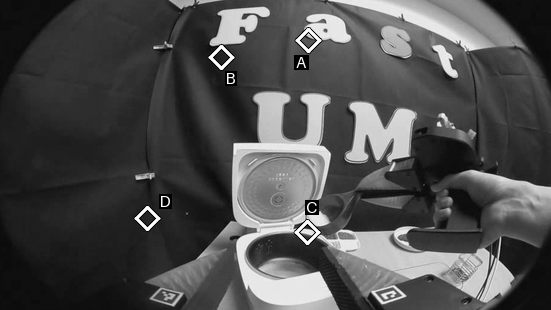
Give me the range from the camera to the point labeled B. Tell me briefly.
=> Maybe 78.8 centimeters.
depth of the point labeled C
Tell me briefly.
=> The depth is 48.5 centimeters.
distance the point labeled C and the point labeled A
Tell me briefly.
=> About 91.0 centimeters, straight-line.
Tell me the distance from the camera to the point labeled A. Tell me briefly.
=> Estimated at 75.9 centimeters.
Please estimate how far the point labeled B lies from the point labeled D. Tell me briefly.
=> About 95.4 centimeters, straight-line.
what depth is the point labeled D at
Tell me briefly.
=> The depth is 74.3 centimeters.
